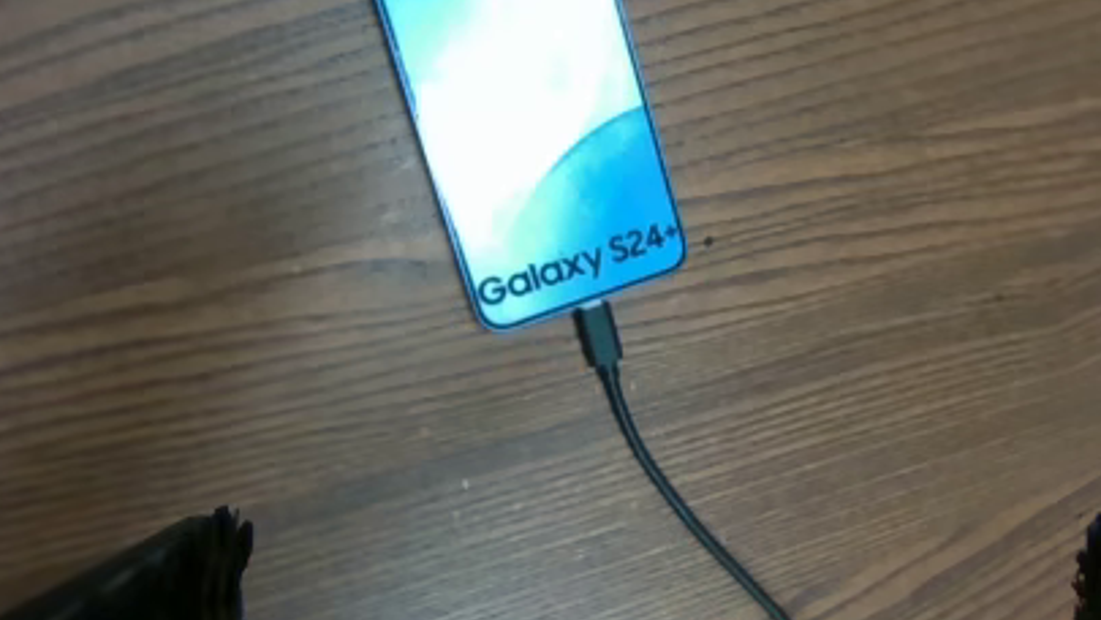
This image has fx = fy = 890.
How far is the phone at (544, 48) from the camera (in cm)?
28.5
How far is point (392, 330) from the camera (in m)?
0.282
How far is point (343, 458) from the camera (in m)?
0.279
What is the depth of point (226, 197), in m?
0.263
